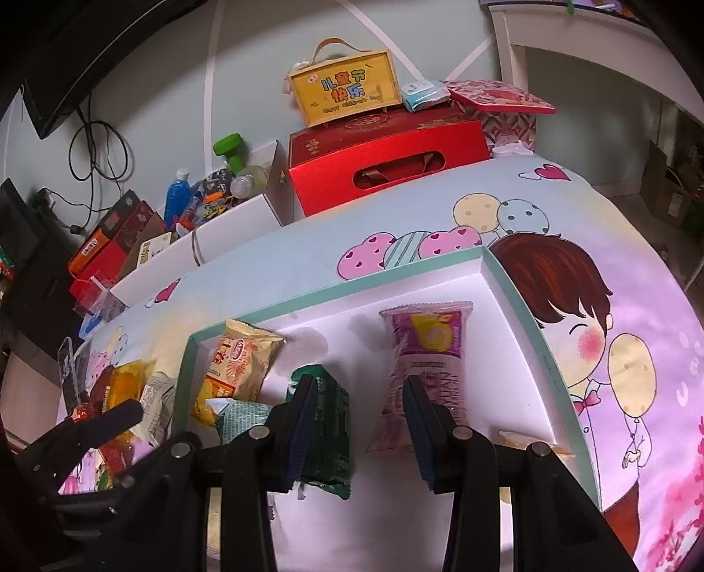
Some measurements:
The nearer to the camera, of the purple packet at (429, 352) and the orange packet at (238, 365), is the purple packet.
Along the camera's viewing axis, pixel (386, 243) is 0.269 m out.
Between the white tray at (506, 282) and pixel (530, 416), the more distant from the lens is the white tray at (506, 282).
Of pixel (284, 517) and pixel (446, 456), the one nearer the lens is pixel (446, 456).
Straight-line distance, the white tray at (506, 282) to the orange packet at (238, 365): 0.208 m.
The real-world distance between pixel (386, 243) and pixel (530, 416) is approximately 0.206 m.
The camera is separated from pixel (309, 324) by 0.235 m.
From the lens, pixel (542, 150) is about 0.607 m away.
